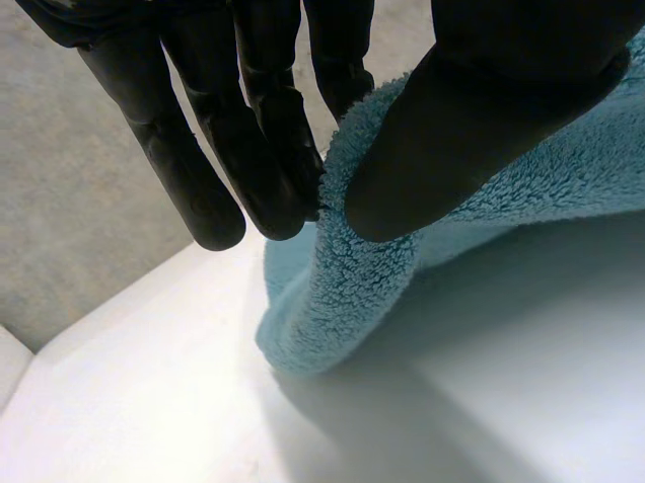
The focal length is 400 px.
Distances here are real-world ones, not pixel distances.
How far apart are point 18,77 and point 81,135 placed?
0.357 feet

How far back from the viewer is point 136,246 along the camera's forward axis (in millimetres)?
715

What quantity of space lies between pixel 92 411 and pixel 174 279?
247mm

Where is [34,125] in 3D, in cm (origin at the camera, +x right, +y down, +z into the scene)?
(-44.7, -18.1, 61.6)

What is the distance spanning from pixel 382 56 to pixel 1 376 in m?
0.848

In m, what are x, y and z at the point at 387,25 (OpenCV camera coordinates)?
(0.130, -0.431, 0.790)

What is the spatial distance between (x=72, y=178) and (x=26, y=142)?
7.9cm

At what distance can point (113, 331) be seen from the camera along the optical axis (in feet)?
1.842

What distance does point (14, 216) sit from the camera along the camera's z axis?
63.6cm

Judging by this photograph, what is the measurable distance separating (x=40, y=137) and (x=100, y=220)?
154mm

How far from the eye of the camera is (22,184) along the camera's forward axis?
2.065 feet

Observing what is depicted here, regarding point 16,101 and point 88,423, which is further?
point 16,101

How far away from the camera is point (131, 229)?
0.705 metres

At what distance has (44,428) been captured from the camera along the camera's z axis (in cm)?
41.6

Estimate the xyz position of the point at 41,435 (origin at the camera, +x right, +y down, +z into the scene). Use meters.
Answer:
(-0.290, 0.201, 0.406)

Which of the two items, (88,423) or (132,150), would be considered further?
(132,150)

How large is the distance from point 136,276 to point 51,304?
144 mm

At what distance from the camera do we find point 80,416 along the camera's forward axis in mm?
397

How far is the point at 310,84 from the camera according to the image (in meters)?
0.759

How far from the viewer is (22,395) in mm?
535
